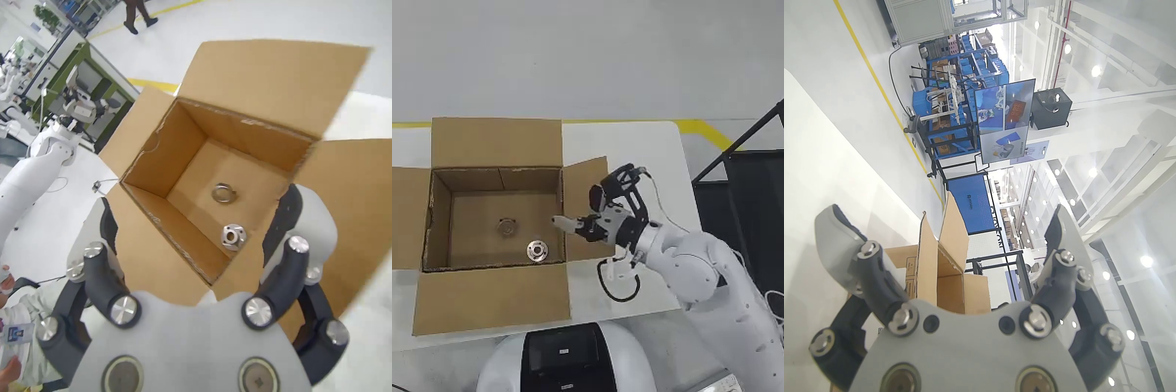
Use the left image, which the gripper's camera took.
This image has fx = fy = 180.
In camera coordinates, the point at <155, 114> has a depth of 39.7 cm.
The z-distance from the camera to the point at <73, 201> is 203.9 cm.
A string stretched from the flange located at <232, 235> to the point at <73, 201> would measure 225.5 cm.
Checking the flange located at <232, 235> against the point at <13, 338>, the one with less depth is the flange located at <232, 235>.
